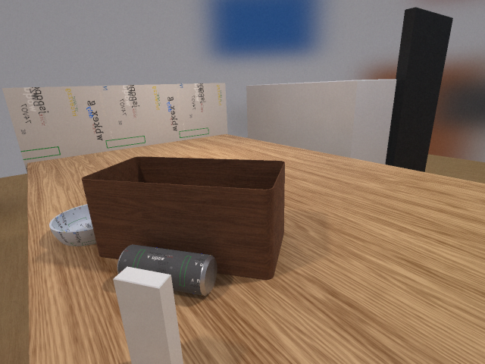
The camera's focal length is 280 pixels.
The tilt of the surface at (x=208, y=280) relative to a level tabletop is 89 degrees.
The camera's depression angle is 19 degrees.
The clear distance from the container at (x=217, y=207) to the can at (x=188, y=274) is 10 mm.
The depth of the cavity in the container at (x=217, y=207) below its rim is 139 mm.
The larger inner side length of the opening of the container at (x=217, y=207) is 304 mm.
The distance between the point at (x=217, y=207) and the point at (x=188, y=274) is 95 mm.
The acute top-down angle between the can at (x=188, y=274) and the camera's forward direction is 74 degrees.
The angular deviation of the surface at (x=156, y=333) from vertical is 0 degrees.
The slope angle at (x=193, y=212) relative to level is 90 degrees.
